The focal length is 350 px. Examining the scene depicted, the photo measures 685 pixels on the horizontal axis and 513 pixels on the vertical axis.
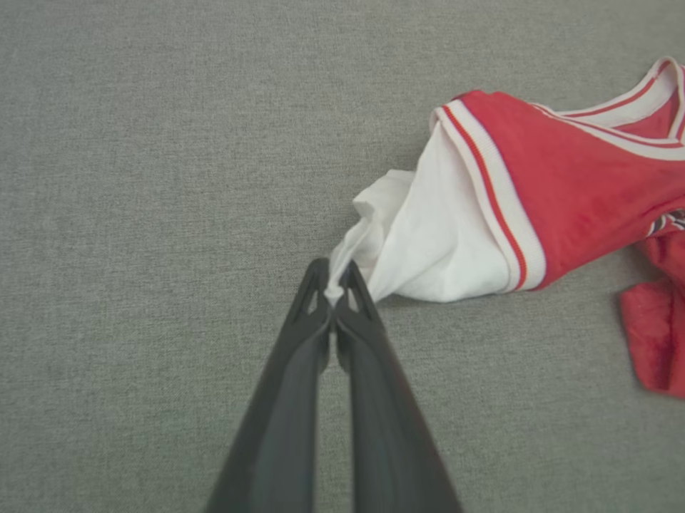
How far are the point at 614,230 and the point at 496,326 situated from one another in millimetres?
71

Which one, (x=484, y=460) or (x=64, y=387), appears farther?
(x=484, y=460)

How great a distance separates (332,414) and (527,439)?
0.092 meters

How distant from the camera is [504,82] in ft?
0.714

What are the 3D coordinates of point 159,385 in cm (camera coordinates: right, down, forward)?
(-8.0, 5.7, 14.7)

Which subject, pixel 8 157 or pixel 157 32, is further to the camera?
pixel 157 32

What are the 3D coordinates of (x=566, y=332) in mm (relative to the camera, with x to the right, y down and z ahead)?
(112, 38, 181)

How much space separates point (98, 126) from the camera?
17.3 centimetres

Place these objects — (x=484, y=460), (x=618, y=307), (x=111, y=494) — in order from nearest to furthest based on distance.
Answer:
(x=111, y=494) → (x=484, y=460) → (x=618, y=307)

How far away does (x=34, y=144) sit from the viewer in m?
0.166

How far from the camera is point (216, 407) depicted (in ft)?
0.488

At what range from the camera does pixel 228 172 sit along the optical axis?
175 mm

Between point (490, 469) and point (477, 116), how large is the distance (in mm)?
165

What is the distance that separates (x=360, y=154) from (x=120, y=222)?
12.7 centimetres

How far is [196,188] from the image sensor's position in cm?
17.0

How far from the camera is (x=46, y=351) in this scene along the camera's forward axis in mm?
143

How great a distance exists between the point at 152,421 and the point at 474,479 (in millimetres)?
144

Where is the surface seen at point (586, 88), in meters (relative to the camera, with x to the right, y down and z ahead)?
(0.158, -0.109, 0.227)

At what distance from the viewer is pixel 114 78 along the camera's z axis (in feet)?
0.598

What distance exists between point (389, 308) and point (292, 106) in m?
0.122

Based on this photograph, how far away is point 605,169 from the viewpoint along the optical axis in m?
0.172

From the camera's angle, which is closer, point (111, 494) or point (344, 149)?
point (111, 494)

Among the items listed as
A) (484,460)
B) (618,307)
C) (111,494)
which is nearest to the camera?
(111,494)
